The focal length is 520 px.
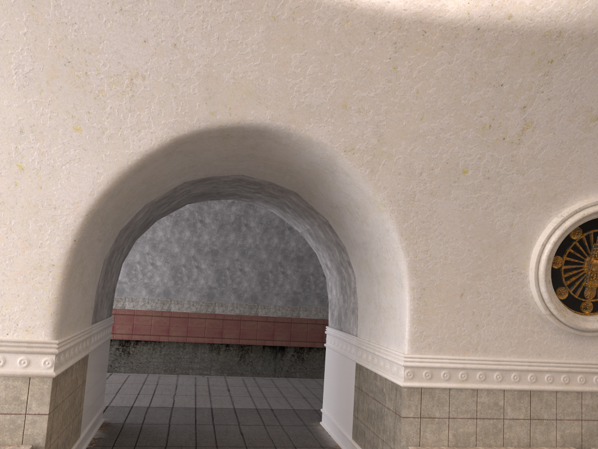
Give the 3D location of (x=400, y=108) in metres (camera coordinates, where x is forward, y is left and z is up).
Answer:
(3.73, -0.73, 0.84)

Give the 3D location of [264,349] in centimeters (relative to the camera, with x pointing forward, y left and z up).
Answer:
(1221, 82, -294)

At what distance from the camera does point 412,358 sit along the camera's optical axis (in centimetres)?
426

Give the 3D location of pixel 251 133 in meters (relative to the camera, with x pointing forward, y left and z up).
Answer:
(3.90, 0.35, 0.68)

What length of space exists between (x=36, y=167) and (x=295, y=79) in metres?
1.89

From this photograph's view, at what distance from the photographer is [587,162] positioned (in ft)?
13.7

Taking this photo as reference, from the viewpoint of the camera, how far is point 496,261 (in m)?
4.37

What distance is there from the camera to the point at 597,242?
445 centimetres

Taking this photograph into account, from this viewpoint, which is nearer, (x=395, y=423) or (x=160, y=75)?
(x=160, y=75)

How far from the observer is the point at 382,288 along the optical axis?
481 centimetres

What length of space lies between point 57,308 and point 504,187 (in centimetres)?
356

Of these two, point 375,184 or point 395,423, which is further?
point 395,423

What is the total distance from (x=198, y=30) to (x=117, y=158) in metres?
1.07

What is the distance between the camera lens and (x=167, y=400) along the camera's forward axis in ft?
24.1

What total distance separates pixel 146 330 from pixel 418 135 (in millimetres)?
9410

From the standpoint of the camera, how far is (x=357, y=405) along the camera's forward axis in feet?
17.5

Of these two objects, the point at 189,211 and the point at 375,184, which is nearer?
the point at 375,184

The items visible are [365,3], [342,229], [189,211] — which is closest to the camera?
[365,3]

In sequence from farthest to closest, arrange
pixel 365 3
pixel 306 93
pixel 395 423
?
pixel 395 423 → pixel 306 93 → pixel 365 3

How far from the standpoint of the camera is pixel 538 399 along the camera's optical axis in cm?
445

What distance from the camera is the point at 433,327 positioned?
4.32 m

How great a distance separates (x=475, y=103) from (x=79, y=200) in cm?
295

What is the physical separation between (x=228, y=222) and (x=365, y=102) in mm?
8197
